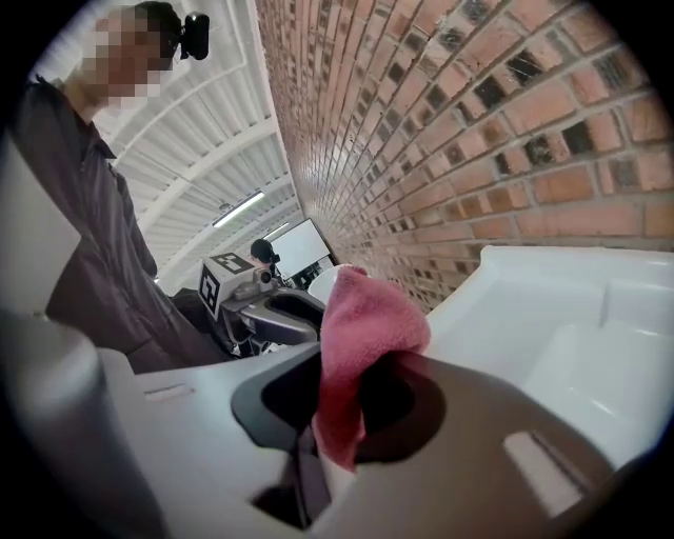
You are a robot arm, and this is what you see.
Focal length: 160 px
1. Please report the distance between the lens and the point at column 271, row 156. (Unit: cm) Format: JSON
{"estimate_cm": 258.5}
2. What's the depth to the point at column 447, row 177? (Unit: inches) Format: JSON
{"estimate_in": 12.6}
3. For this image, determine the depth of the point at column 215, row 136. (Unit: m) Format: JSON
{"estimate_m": 1.443}
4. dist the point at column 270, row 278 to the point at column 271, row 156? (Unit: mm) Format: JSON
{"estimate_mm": 3392}
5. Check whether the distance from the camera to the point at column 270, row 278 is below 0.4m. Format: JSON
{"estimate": true}
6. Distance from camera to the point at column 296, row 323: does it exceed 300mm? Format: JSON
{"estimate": false}
